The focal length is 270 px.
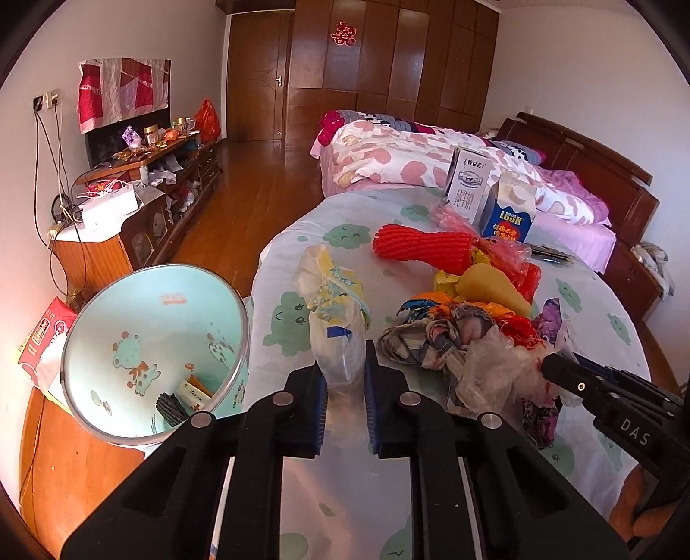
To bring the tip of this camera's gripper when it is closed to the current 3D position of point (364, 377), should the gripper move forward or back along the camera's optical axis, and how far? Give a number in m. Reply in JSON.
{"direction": "back", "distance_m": 0.033}

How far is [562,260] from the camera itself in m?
0.358

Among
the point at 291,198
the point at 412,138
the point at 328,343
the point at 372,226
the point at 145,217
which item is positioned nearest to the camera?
the point at 328,343

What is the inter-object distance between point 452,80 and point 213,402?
13.174ft

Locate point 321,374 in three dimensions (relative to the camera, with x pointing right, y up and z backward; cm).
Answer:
(-0.9, -3.3, -9.3)

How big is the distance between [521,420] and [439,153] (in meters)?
1.143

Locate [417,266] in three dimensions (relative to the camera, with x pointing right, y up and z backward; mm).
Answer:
(85, 20, -304)

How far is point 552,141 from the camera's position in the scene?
1.760 m

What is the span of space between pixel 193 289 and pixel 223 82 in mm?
4033

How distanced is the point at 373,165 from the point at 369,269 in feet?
2.366

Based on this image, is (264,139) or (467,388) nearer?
(467,388)

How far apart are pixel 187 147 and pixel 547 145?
3144 mm

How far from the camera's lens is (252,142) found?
3300mm

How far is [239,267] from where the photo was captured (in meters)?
1.207

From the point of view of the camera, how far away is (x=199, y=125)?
4.877 ft

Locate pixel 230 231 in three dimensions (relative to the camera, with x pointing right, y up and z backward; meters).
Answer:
(-0.674, 0.303, -1.438)

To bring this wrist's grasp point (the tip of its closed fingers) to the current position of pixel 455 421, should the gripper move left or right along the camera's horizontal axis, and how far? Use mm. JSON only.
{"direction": "right", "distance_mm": 34}

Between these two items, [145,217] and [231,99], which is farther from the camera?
[231,99]

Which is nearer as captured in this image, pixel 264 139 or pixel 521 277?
pixel 521 277

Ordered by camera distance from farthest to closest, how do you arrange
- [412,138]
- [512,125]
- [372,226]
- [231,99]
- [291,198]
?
[231,99] → [512,125] → [291,198] → [412,138] → [372,226]

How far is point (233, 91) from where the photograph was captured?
2832 mm

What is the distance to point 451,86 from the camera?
2.652 metres

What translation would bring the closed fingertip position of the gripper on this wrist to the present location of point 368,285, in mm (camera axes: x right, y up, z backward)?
(23, 32, -135)

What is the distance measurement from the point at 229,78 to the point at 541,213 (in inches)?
158.48

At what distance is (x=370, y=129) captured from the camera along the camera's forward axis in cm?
119.7

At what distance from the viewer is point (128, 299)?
0.834 ft

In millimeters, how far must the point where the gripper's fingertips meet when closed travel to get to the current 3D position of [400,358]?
82
